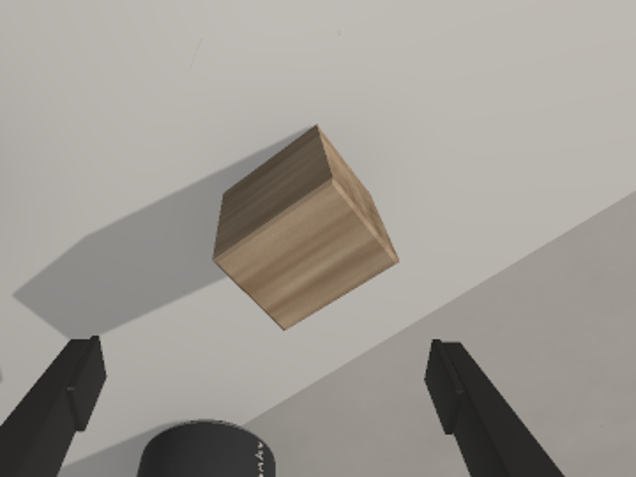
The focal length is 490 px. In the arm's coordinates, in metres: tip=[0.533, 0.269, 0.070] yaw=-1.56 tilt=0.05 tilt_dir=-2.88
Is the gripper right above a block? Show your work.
Block: at (301, 232)
Going straight down, the gripper lands at: (265, 268)
Offset right in the image ~ 0.010 m
Offset up in the image ~ 0.013 m
Image right, in the arm's axes = (cos(yaw), sin(yaw)) = (cos(-1.56), sin(-1.56)) = (0.011, -1.000)
Image up, in the arm's axes = (-sin(yaw), cos(yaw)) = (1.000, 0.011)
Move = offset right * image right + offset up * image up = 0.010 * (0.011, -1.000) + 0.013 * (1.000, 0.011) = (0.013, -0.010) m
Goal = tip + move = (0.533, 0.269) + (0.013, -0.010) = (0.546, 0.259) m
Length of the move = sqrt(0.013**2 + (-0.010)**2) = 0.016 m
Lined up (within 0.02 m)? 0.016 < 0.02, so yes
